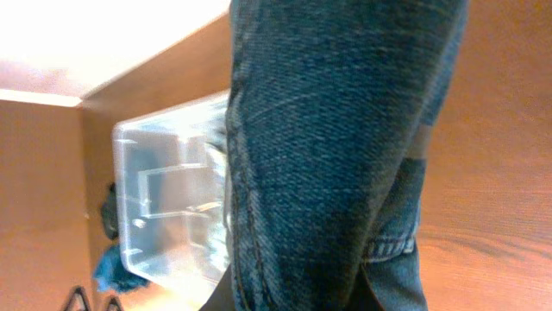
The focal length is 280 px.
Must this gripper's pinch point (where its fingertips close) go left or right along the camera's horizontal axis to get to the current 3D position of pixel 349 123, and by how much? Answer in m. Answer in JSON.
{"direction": "right", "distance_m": 0.020}

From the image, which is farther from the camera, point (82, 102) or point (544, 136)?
point (82, 102)

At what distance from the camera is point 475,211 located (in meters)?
0.301

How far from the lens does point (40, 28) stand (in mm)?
557

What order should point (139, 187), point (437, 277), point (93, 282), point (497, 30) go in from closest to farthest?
1. point (497, 30)
2. point (437, 277)
3. point (139, 187)
4. point (93, 282)

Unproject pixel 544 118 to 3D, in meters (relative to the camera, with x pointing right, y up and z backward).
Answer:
(0.260, 0.034, -0.266)

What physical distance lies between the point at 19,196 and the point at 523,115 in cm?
120.6

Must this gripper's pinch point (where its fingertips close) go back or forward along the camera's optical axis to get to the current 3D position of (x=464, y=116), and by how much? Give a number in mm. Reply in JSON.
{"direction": "forward", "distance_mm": 211}

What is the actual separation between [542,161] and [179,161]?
21.75 inches

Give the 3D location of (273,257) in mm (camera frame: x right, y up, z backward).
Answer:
(0, -26, -71)

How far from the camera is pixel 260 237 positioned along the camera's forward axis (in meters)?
0.074

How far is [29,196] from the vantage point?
0.881 metres

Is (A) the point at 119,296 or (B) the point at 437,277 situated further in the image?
(A) the point at 119,296

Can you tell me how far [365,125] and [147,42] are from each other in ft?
2.292

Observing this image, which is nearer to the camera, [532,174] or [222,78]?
[532,174]

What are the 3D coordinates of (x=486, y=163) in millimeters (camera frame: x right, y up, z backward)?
(226, -10, -294)

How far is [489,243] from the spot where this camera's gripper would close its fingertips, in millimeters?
309

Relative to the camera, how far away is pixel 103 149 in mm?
916

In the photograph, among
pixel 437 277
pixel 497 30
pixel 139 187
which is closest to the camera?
pixel 497 30

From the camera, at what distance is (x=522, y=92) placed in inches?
10.87

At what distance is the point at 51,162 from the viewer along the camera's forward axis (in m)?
0.933

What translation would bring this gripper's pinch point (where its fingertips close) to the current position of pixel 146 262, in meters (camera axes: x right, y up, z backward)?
(-0.248, -0.175, -0.447)

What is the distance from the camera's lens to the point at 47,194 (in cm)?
91.2

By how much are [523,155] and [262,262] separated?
325 mm

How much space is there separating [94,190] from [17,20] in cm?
59.2

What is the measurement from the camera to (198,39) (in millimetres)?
595

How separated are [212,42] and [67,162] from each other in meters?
0.760
